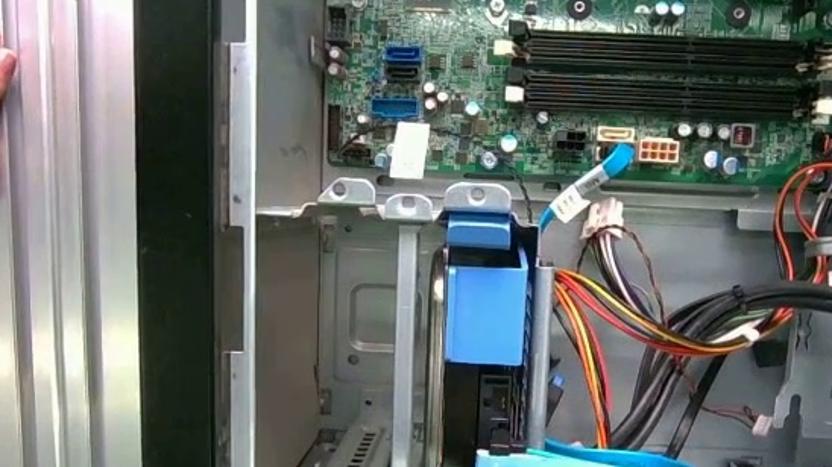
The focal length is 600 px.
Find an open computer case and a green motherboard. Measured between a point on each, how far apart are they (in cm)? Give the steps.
Open computer case: pixel (179, 282), depth ≈ 14.5 cm
Green motherboard: pixel (583, 43), depth ≈ 28.1 cm
Gap across the image ≈ 16.8 cm
Depth gap = 28.1 − 14.5 = 13.6 cm
Distance = √(gap across the image² + depth gap²) = √(16.8² + 13.6²) = 21.6 cm
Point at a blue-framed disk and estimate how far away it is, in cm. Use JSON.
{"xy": [486, 305], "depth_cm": 16.0}
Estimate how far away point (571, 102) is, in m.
0.285
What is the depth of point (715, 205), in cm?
30.2
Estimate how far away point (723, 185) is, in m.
0.295
